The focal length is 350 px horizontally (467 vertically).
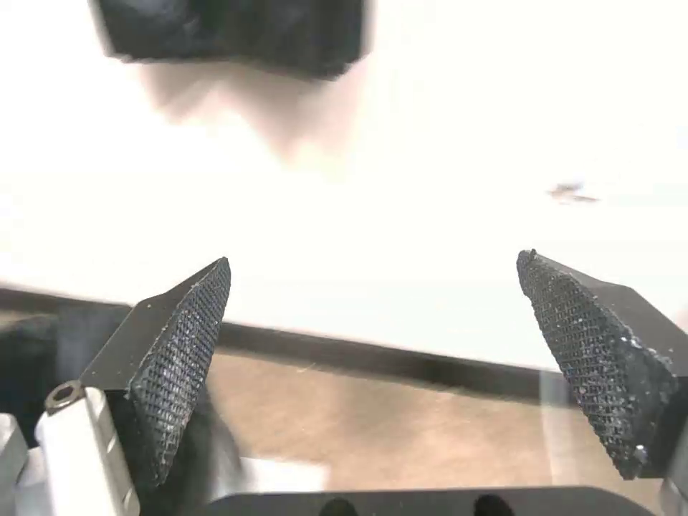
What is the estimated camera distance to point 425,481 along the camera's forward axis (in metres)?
0.50

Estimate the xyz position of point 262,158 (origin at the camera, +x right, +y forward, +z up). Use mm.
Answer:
(-119, 497, 107)

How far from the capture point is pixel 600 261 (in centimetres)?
47.8

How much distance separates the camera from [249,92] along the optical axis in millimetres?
463

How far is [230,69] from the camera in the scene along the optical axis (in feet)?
1.49

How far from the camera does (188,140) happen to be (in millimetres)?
501

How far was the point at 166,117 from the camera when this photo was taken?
0.49 m

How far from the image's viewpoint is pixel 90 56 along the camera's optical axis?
0.47 metres

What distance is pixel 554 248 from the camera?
48.1 cm

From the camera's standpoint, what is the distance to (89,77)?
1.578ft
